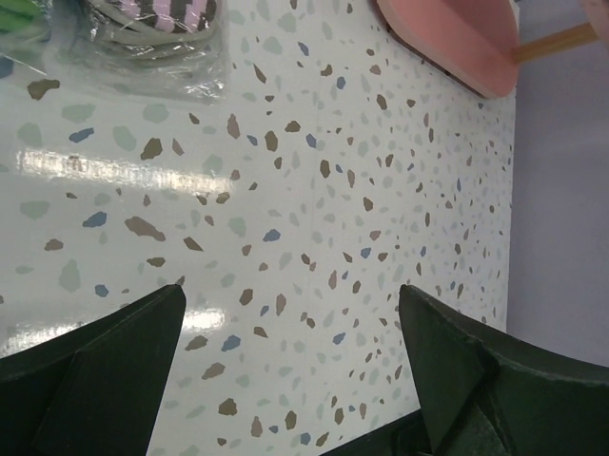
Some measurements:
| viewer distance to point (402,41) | 475 millimetres |
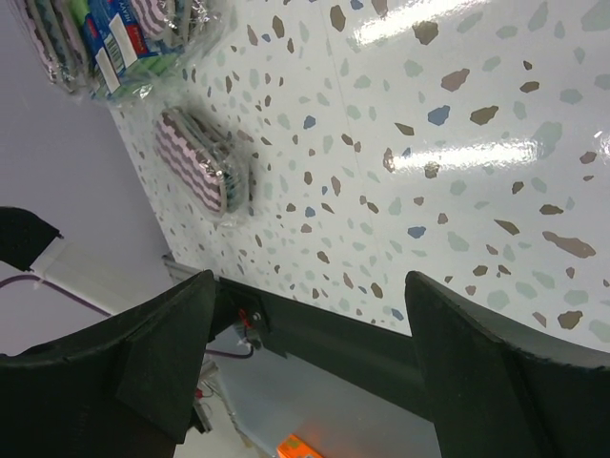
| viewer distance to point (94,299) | 503 millimetres |
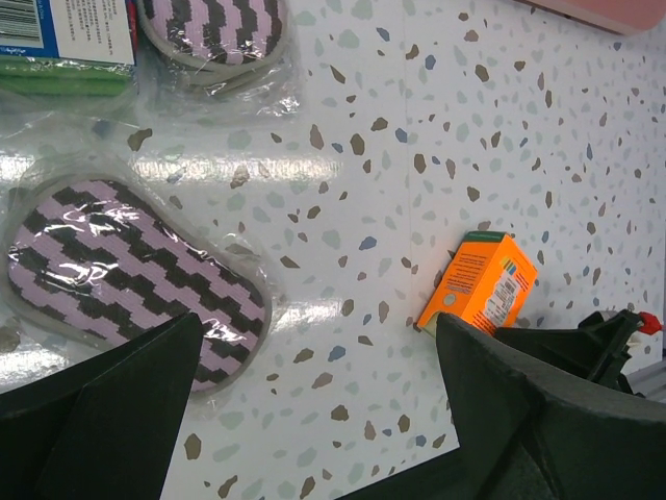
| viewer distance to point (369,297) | 377 millimetres |
